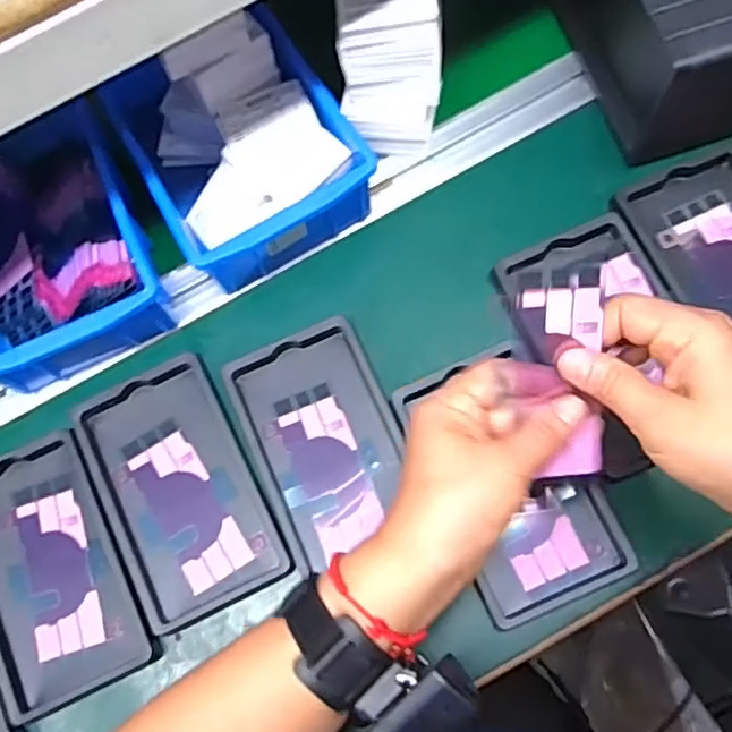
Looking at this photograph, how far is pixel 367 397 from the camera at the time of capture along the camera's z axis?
0.46 m

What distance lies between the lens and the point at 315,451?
0.45 m

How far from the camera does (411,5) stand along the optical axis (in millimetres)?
415

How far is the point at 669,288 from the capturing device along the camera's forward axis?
0.46 meters

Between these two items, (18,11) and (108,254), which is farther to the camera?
(108,254)

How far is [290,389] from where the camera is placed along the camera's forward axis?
46.5cm

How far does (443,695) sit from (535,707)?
285 mm

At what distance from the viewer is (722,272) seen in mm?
466

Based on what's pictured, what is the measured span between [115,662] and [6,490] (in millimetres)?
135

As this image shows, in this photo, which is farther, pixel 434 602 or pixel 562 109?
pixel 562 109

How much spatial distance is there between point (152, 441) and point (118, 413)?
3.1 cm

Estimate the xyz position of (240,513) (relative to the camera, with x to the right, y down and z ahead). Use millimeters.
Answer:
(-80, 95, 441)

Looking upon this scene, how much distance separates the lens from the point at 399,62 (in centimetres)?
44.6

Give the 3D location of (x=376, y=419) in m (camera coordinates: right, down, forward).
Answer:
(0.007, 0.036, 0.452)

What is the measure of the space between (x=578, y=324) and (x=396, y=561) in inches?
5.62

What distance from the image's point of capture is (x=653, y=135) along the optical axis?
460 mm

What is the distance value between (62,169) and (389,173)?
0.23m

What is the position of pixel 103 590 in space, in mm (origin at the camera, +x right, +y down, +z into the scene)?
(-163, 140, 425)

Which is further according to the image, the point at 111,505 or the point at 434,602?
the point at 111,505

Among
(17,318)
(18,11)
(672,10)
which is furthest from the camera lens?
(17,318)

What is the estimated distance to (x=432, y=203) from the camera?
520 mm

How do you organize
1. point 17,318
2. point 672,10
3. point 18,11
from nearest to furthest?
point 18,11, point 672,10, point 17,318

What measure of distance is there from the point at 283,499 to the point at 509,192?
10.65 inches
